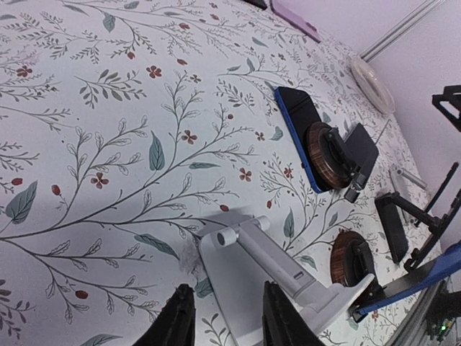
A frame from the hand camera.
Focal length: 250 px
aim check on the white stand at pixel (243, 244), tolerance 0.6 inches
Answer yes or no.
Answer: No
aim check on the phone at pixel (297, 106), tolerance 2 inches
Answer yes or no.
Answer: No
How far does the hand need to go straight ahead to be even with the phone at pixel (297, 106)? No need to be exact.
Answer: Around 25 centimeters
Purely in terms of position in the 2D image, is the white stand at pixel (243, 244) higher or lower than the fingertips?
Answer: Higher
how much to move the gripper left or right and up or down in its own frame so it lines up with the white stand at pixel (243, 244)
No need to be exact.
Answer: Right by 1 centimeter, down by 3 centimeters
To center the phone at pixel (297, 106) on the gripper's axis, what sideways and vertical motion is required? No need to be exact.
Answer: Right by 9 centimeters; up by 3 centimeters
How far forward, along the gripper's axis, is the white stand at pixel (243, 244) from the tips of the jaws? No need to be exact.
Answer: Around 6 centimeters
